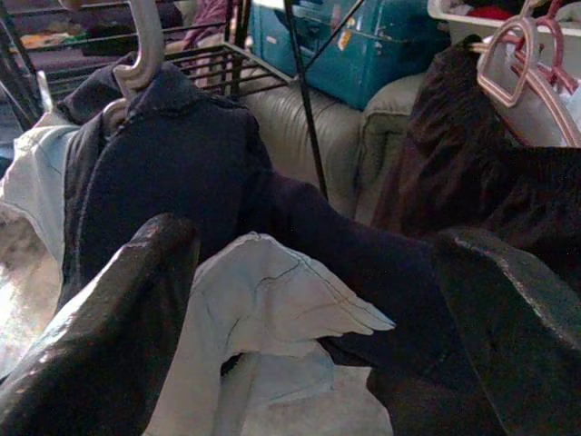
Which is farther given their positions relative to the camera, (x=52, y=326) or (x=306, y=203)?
(x=306, y=203)

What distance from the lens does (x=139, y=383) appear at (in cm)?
6.7

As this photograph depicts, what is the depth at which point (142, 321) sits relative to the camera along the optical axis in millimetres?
65

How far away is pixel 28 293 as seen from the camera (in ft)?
3.15

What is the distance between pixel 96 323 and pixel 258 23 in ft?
3.77

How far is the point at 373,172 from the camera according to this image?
874mm

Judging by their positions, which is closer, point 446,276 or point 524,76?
point 446,276

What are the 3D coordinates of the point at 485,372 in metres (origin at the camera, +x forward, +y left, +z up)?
(0.077, -0.040, -0.033)

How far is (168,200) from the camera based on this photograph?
0.458 feet

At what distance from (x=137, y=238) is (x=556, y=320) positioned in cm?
8.1

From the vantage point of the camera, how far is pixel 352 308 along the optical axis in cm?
16.0

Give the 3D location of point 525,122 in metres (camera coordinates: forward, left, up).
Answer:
(0.360, -0.223, 0.092)

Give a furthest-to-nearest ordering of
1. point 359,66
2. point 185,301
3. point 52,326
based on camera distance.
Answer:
point 359,66
point 185,301
point 52,326

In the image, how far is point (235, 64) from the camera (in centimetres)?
102.1

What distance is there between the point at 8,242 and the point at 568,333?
4.486 feet

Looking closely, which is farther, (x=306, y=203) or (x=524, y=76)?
(x=524, y=76)

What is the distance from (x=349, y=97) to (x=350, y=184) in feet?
0.69

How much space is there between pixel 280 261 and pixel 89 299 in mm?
90

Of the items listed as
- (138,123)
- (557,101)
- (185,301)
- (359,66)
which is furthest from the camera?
(359,66)

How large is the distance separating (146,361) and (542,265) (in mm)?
79

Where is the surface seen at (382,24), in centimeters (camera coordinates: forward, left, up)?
(77.1, -18.1, 40.0)

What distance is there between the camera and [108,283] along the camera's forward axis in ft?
0.21

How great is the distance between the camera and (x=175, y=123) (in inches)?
5.59
